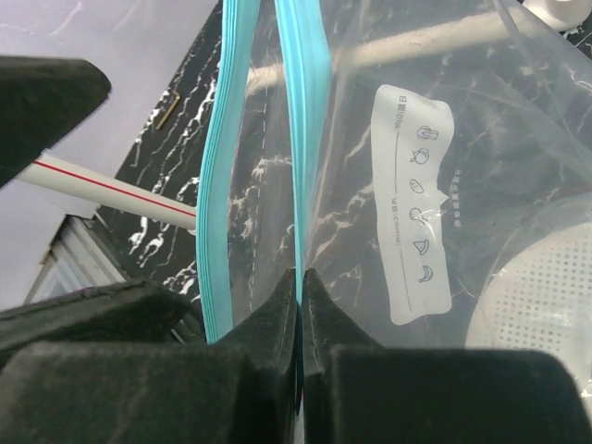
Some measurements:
the spot at (510, 294) camera range (inches) ... 11.7
closer: the spot at (549, 302) or the spot at (93, 166) ... spot at (549, 302)
measured distance the spot at (510, 294) to the spot at (55, 49) (inches) ... 23.5
the spot at (184, 279) or the spot at (148, 48) nearer camera ... spot at (184, 279)
farther of the spot at (55, 49) and the spot at (12, 156) ... spot at (55, 49)
